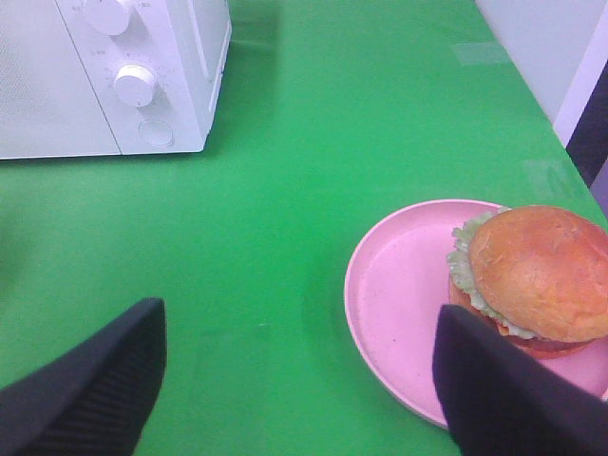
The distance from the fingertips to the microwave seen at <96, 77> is 415 mm.
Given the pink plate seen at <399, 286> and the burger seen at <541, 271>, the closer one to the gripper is the burger.
